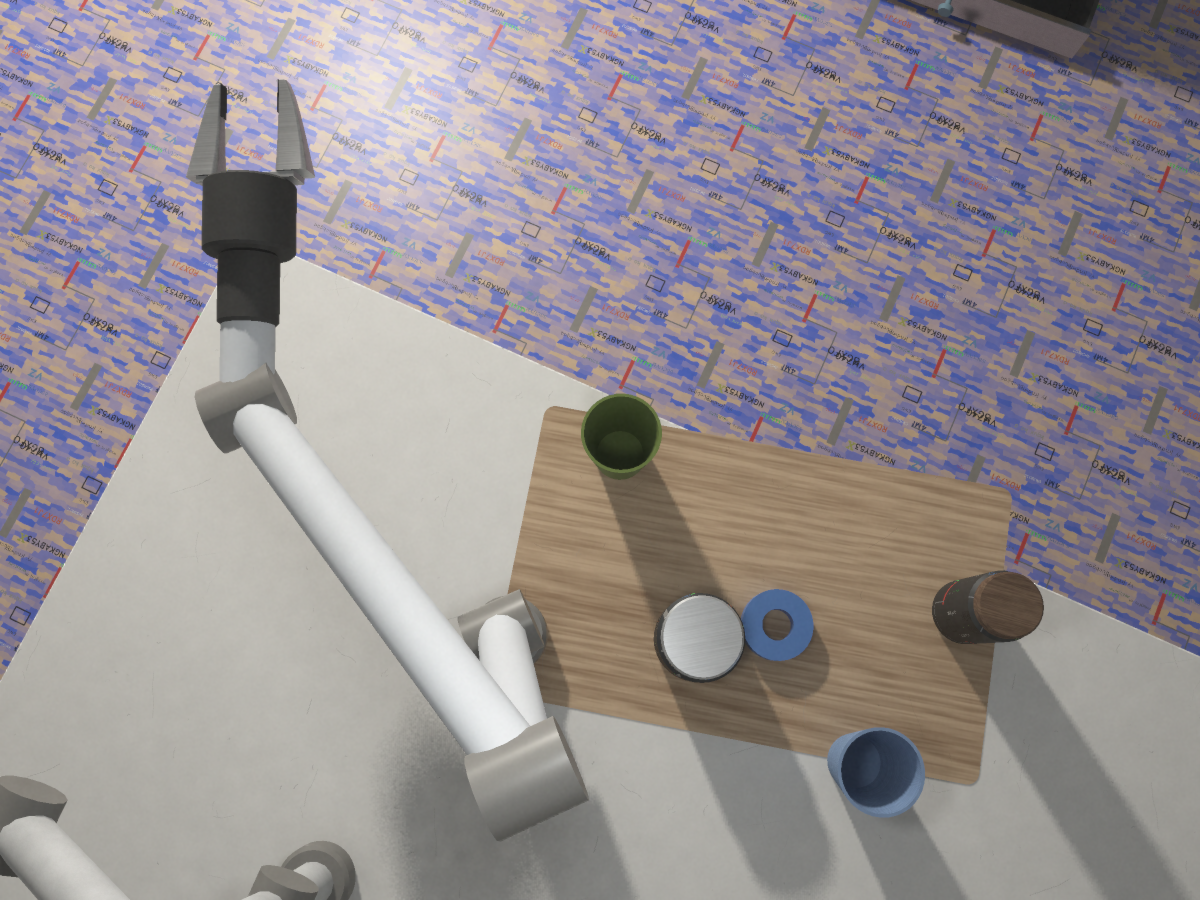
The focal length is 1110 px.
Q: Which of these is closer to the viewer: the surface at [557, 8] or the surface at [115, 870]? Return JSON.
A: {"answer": "surface at [115, 870]"}
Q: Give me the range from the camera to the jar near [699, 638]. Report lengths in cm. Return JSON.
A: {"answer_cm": 104.3}
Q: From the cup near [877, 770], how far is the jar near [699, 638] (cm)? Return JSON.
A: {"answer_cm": 24.3}
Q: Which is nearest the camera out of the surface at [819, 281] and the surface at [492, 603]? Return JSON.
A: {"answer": "surface at [492, 603]"}
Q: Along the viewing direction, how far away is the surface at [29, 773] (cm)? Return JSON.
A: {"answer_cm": 111.8}
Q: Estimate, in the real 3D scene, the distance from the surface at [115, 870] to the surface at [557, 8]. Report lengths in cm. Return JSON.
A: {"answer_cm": 162.4}
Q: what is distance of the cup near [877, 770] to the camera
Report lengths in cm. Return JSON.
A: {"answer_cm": 110.9}
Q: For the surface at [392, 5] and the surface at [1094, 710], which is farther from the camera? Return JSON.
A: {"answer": "surface at [392, 5]"}
